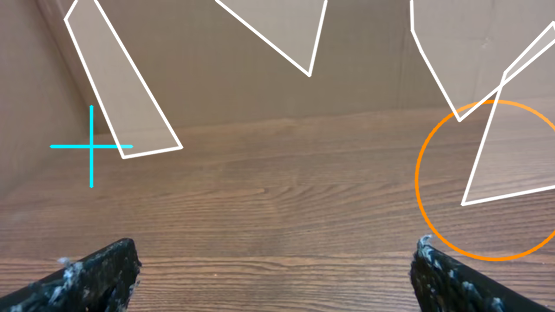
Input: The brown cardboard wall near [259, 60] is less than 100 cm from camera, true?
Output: Yes.
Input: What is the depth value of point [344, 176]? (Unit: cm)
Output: 41.2 cm.
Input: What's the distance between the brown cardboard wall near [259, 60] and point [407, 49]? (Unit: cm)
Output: 28.7 cm.
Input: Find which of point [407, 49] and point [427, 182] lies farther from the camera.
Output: Point [407, 49].
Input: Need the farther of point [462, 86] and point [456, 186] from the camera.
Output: Point [462, 86].
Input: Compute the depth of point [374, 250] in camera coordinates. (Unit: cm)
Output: 29.3 cm.
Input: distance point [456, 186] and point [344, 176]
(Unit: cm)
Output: 14.3 cm.
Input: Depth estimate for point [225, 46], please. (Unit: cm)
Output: 56.6 cm.
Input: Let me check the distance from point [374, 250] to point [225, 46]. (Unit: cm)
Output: 46.8 cm.
